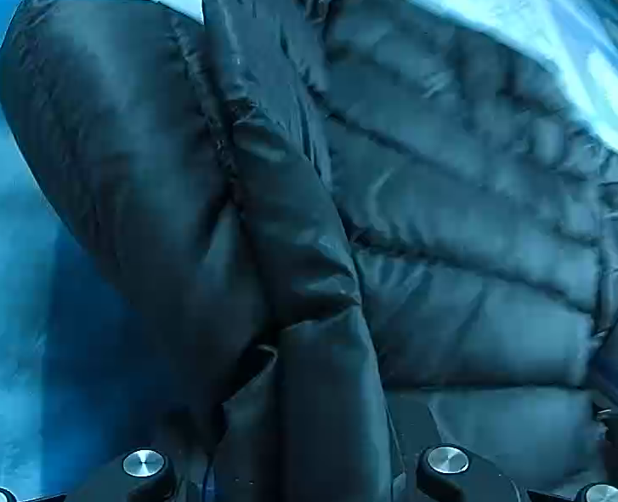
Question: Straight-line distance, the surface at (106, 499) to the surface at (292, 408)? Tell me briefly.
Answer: Straight-line distance, the surface at (106, 499) to the surface at (292, 408): 1.4 in.

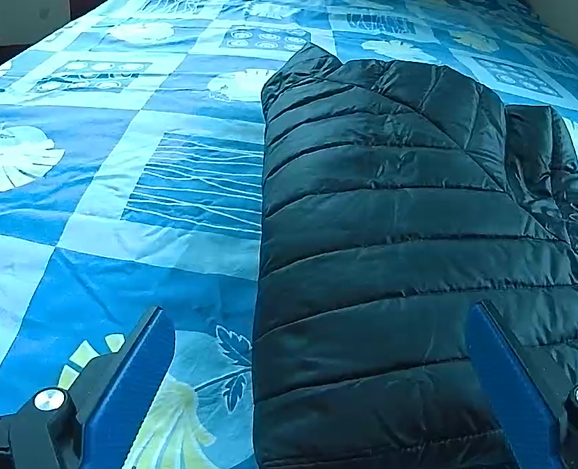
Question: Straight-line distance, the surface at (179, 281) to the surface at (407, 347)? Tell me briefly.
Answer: Straight-line distance, the surface at (179, 281) to the surface at (407, 347): 6.8 in.

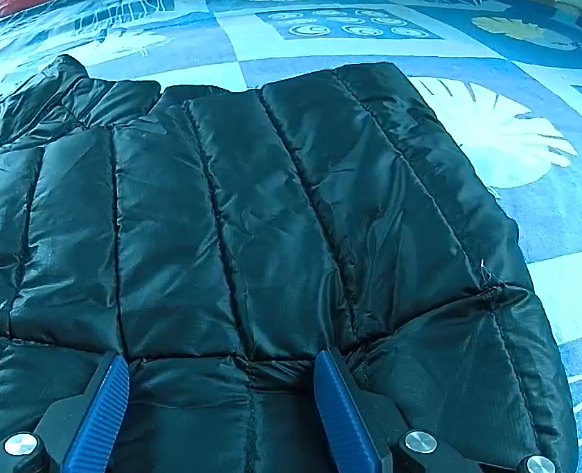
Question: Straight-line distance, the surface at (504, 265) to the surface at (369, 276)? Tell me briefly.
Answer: Straight-line distance, the surface at (504, 265) to the surface at (369, 276): 1.8 in.

